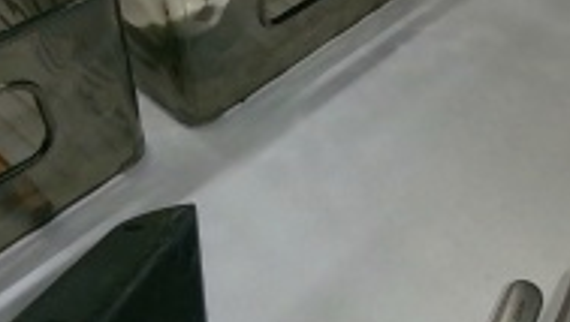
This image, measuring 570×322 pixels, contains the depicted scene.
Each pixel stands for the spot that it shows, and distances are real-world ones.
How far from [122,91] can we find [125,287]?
149 millimetres

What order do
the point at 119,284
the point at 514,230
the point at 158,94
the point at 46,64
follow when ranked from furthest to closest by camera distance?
the point at 158,94
the point at 514,230
the point at 46,64
the point at 119,284

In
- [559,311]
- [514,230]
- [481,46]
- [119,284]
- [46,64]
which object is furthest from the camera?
[481,46]

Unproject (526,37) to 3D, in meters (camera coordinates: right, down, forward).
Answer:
(0.116, -0.060, 0.305)

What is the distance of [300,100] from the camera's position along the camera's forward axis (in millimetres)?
272

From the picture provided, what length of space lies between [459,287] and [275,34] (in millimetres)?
118

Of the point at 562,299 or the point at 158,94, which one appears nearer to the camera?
the point at 562,299

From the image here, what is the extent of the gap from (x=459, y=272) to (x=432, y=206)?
0.095 ft

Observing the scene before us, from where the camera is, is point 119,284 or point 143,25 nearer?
point 119,284

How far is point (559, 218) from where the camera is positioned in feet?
0.780

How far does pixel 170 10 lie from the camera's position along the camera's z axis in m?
0.218

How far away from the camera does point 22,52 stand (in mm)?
181

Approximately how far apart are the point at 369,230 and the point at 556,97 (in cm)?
11.6

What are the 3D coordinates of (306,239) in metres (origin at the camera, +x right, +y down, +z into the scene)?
(0.008, 0.028, 0.230)

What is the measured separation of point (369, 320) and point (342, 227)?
0.122 ft

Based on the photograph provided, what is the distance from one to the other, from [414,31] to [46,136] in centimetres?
17.1

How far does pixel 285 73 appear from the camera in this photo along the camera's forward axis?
281mm

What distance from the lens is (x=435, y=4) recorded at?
317 millimetres

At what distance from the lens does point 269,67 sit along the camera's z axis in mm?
269

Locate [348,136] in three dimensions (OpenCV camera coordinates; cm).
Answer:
(2.6, -0.9, 26.1)

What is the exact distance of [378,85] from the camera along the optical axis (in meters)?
0.280

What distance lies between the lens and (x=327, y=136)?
0.855ft

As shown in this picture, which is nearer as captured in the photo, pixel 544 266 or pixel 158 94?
pixel 544 266
